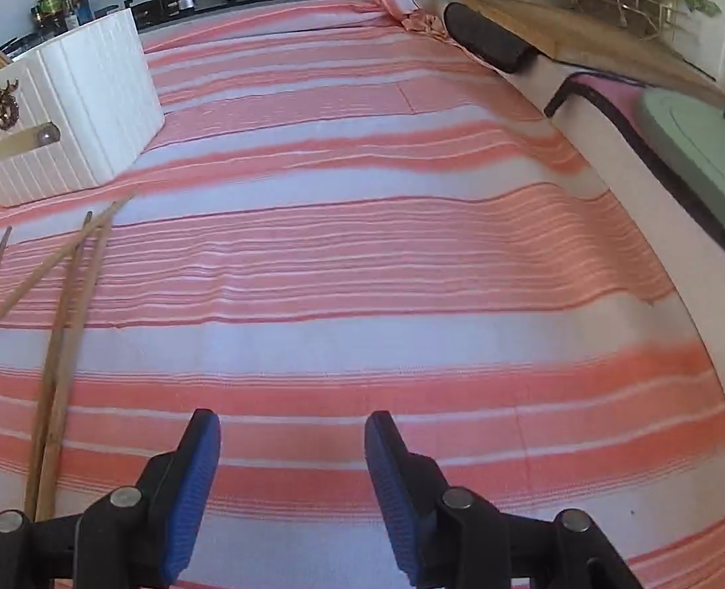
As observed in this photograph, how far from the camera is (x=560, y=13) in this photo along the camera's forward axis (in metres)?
0.388

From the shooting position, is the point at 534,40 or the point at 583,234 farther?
the point at 534,40

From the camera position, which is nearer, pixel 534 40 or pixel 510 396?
pixel 510 396

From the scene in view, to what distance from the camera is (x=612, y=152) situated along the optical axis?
0.199 meters

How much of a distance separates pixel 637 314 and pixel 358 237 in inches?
5.61

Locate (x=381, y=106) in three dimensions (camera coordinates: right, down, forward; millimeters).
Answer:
(20, -154, 312)

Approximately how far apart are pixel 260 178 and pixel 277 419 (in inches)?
6.46

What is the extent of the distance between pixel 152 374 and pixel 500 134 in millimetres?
256

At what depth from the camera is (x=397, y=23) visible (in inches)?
21.56

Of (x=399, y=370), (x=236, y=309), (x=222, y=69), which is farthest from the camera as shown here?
(x=222, y=69)

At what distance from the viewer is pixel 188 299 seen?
0.594 ft

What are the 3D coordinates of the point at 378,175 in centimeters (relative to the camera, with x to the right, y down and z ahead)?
(1.1, -7.2, 24.3)

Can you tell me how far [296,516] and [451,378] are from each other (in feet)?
0.247

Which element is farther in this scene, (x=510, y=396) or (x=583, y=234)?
(x=583, y=234)

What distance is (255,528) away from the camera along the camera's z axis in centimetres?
11.3

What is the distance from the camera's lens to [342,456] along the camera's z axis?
13.1 centimetres

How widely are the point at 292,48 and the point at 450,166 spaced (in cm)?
37.7

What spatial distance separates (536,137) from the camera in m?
0.278

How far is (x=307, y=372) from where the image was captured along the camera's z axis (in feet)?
0.505

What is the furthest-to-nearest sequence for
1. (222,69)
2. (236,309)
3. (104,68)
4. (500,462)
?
1. (222,69)
2. (104,68)
3. (236,309)
4. (500,462)

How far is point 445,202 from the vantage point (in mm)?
223

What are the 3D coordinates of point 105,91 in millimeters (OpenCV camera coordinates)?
(-185, -158, 235)

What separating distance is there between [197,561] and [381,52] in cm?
51.8
